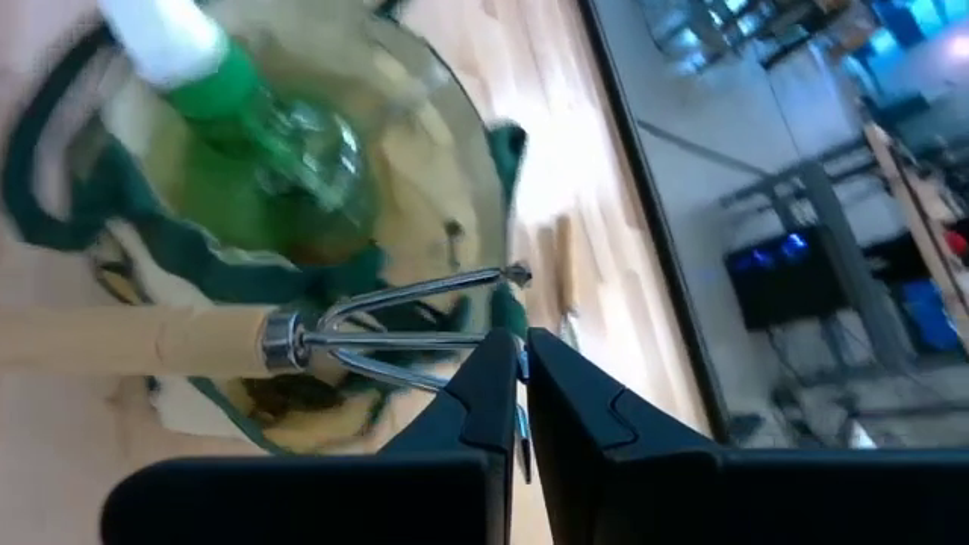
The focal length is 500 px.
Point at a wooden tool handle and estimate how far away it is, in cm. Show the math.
Pixel: (109, 339)
Endpoints: (136, 308), (136, 374)
Span in pixels = 374 - 308 = 66 px
Actual span ≈ 1.5 cm
Depth = focal length * actual span / span in pixels = 500 * 1.5 / 66 = 11.4 cm
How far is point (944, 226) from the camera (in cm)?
239.6
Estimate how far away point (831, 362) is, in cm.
287.4
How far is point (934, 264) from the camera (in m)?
2.23
